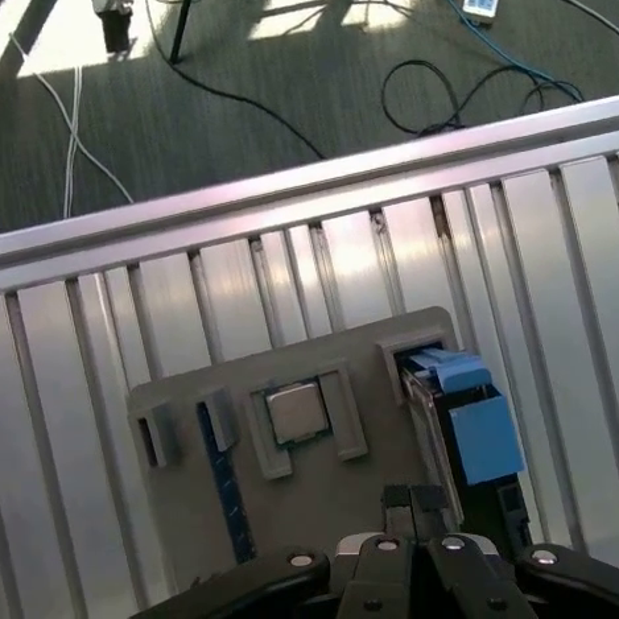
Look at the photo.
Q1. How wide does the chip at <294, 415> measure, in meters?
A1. 0.032 meters.

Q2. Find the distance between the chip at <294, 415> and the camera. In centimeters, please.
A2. 31.5 centimeters.

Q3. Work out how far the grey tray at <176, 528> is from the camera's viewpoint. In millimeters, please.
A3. 325 millimeters.

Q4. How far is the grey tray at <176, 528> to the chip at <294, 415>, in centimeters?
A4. 10.7 centimeters.

